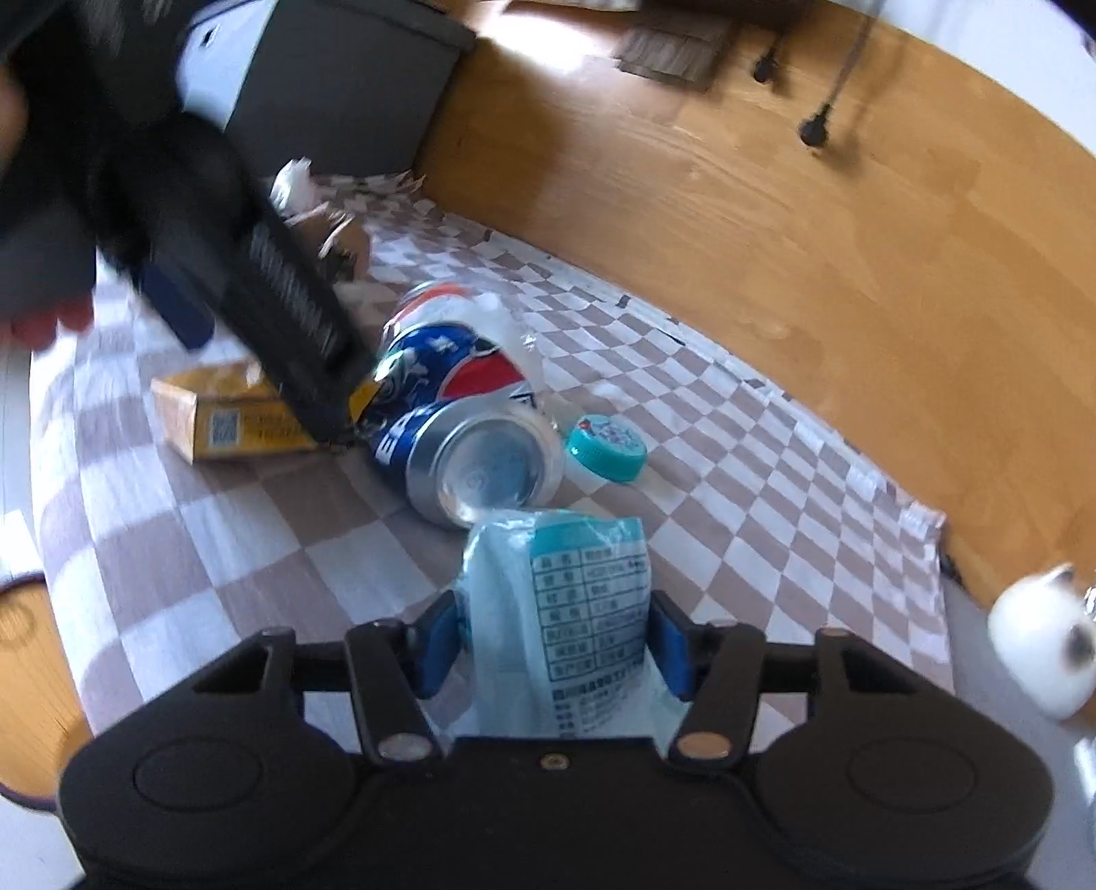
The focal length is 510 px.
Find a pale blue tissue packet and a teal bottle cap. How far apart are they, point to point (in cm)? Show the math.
Pale blue tissue packet: pixel (569, 617), depth ~ 10.9 cm
Teal bottle cap: pixel (607, 449), depth ~ 29.4 cm
Offset in the image plane ~ 5.3 cm
Depth offset = 29.4 - 10.9 = 18.5 cm
Total distance = sqrt(offset in the image plane**2 + depth offset**2) = sqrt(5.3**2 + 18.5**2) = 19.2 cm
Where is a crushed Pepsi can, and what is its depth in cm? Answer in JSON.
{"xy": [473, 439], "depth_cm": 19.1}
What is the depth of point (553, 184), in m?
0.630
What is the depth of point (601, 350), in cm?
48.8
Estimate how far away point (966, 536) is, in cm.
44.7
